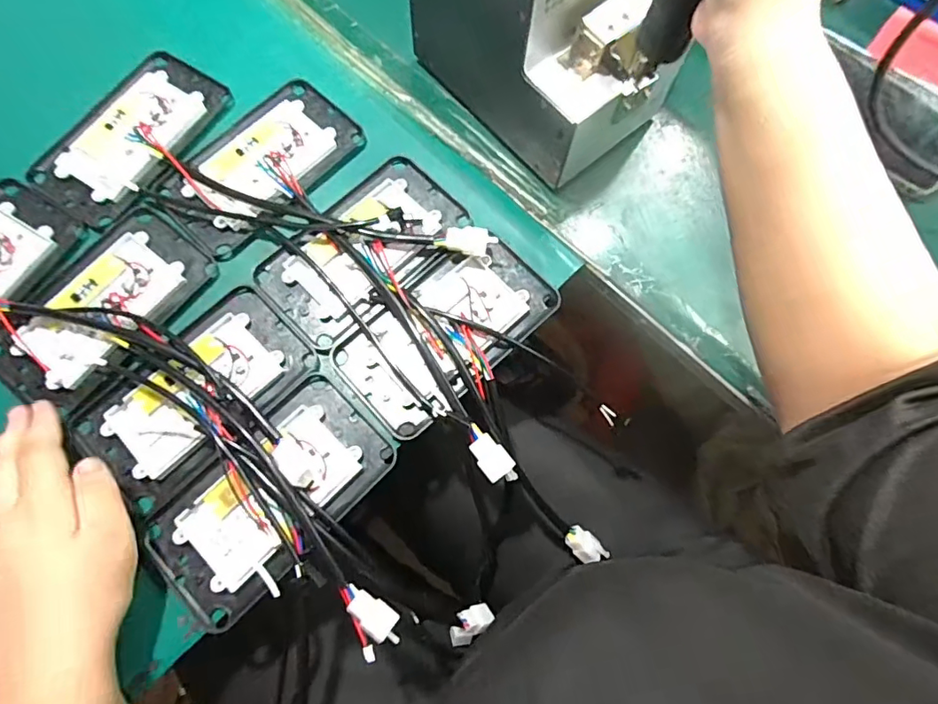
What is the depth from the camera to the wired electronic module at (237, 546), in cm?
34.5
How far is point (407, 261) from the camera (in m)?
0.386
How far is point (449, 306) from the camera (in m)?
0.366
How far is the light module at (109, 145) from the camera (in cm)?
41.7
